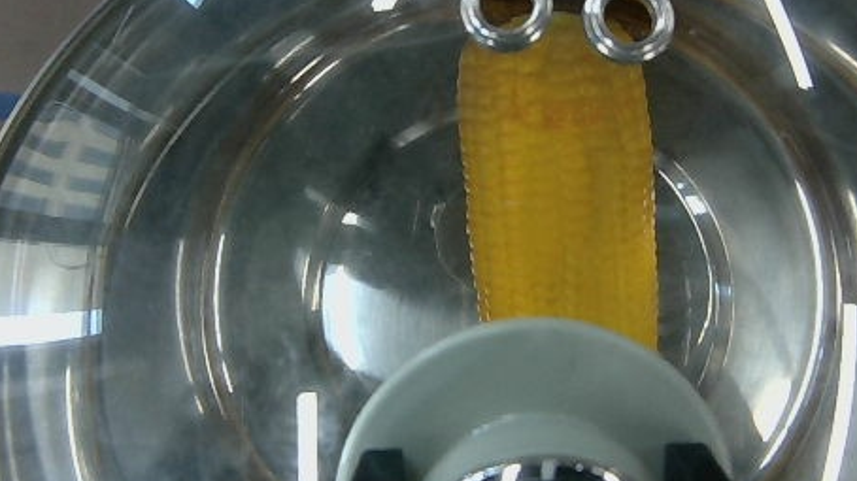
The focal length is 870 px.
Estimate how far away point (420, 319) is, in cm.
28.1
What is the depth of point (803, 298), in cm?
26.3
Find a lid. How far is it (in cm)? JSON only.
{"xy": [212, 240], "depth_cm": 23.6}
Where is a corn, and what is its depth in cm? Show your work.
Pixel: (552, 117)
Edges: (466, 191), (652, 177)
Size in pixels = sqrt((652 - 466)^2 + (191 - 177)^2) = 187 px
Physical size: about 4.9 cm
Depth = focal length * physical size / size in pixels = 870 * 4.9 / 187 = 22.8 cm
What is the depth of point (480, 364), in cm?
15.3
